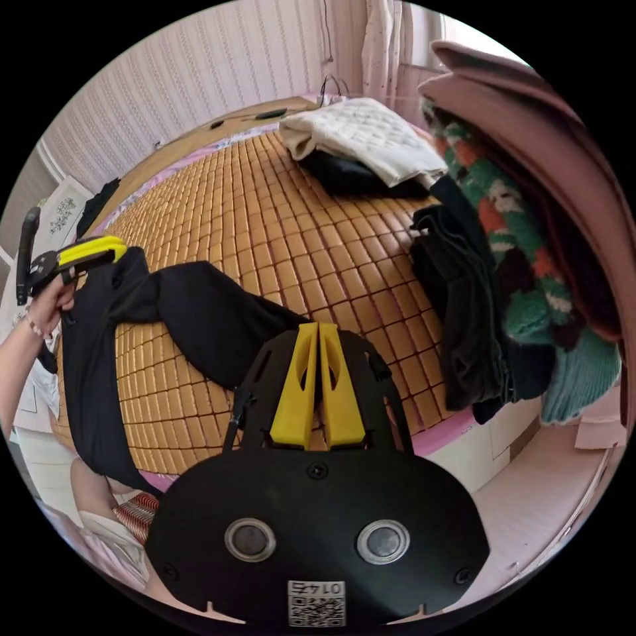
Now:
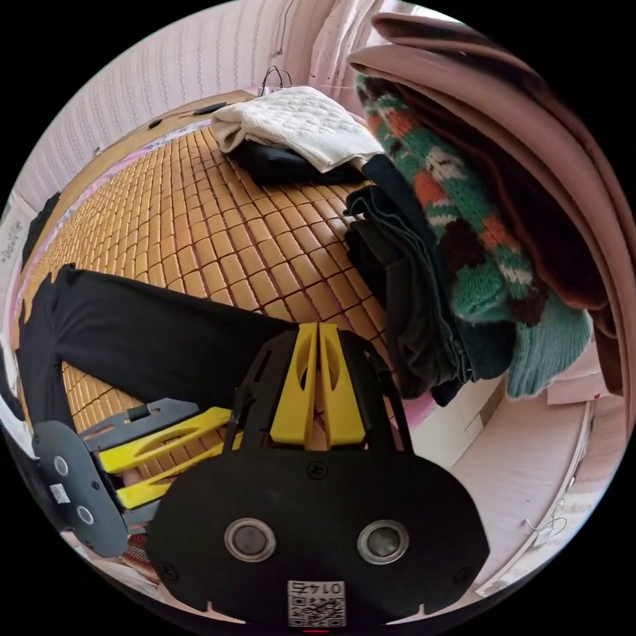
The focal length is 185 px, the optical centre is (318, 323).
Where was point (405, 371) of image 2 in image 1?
[453, 384]
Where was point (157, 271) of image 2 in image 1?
[232, 262]
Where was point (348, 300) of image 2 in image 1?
[409, 310]
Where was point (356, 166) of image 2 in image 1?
[420, 182]
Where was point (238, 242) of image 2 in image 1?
[311, 245]
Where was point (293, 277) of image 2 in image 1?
[360, 282]
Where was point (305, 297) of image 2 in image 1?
[371, 302]
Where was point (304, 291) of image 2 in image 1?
[370, 296]
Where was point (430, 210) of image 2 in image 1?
[492, 237]
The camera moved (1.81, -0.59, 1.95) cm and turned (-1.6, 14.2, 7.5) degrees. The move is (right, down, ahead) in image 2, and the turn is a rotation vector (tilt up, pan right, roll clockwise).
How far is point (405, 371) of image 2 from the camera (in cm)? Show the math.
In image 1: (453, 384)
Lens distortion: too large to triangulate
Depth by eye ≈ 17.0 cm
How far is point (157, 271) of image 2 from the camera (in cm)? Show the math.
In image 1: (232, 262)
Lens distortion: too large to triangulate
Depth by eye ≈ 18.0 cm
